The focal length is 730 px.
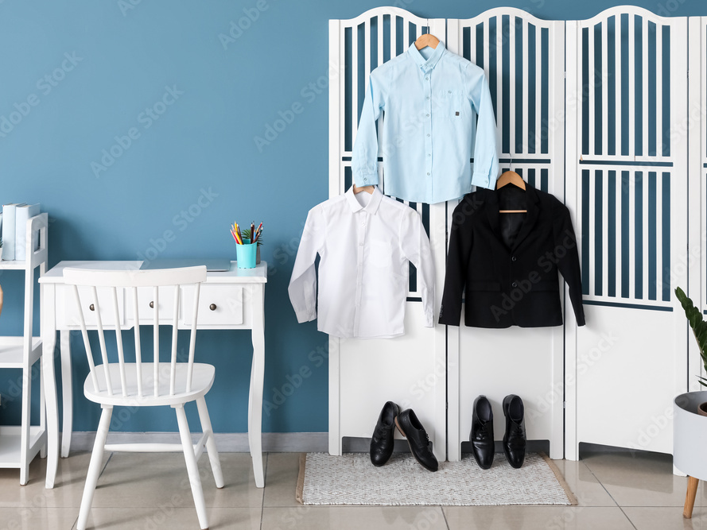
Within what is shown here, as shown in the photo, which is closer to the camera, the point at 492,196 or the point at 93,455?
the point at 93,455

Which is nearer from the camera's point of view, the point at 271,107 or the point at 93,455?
the point at 93,455

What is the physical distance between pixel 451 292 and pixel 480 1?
121cm

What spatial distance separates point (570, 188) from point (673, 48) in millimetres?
652

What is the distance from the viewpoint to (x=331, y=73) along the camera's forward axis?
2966mm

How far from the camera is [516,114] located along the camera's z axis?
3.02 meters

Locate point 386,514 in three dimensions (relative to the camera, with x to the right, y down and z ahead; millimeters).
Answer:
(117, 873, 2538)

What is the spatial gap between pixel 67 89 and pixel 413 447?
2045 millimetres

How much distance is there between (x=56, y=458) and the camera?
274 cm

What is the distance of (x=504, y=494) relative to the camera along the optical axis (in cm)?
270

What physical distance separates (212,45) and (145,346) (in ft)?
4.27

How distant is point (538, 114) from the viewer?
298 cm

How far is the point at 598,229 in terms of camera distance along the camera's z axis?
3036 mm

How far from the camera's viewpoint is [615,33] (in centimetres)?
294

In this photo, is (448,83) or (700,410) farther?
(448,83)

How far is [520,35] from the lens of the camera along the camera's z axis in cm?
300

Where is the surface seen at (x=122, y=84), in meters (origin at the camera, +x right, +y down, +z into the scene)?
(-0.96, -0.75, 3.00)

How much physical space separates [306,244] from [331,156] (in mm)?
380

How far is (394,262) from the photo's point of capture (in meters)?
3.01

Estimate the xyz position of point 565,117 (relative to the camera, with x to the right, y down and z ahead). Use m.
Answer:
(0.86, -0.60, 2.96)

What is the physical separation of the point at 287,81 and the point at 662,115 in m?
1.57
